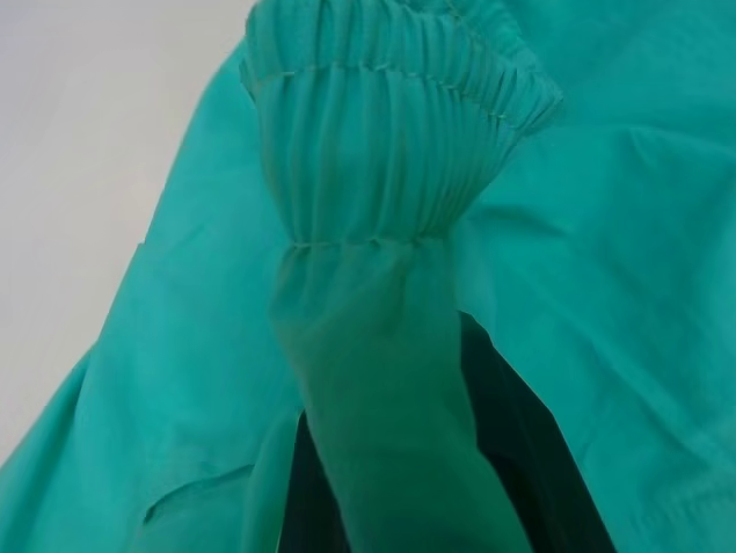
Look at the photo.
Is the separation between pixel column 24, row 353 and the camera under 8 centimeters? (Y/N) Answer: N
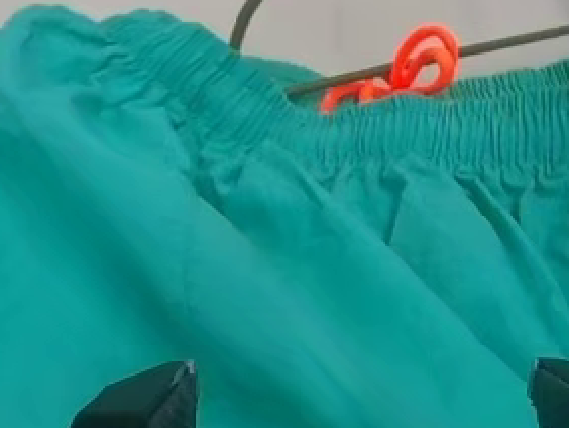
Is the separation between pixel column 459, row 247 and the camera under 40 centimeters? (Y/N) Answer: Y
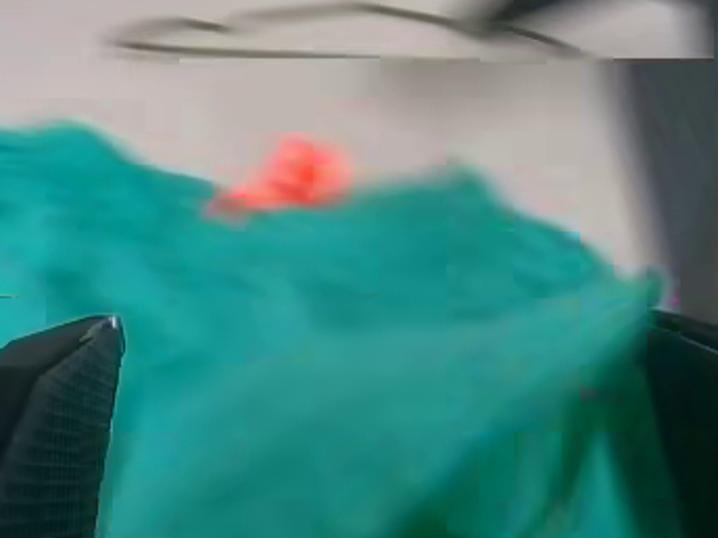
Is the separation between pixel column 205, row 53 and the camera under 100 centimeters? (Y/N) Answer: Y
